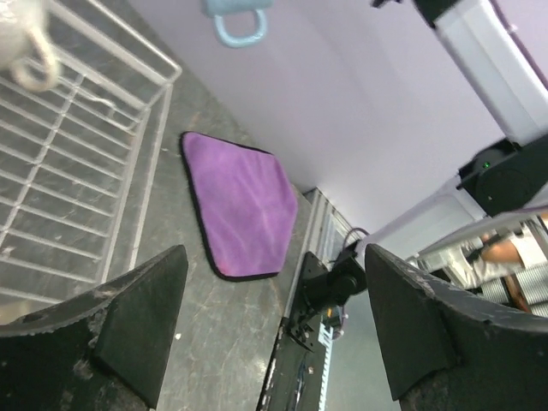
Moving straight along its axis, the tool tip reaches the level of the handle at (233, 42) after 356 mm.
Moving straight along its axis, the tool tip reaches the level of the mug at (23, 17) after 248 mm.
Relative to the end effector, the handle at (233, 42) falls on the left.
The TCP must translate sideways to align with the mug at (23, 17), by 230 mm to the left.
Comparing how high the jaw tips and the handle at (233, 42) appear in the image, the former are lower.
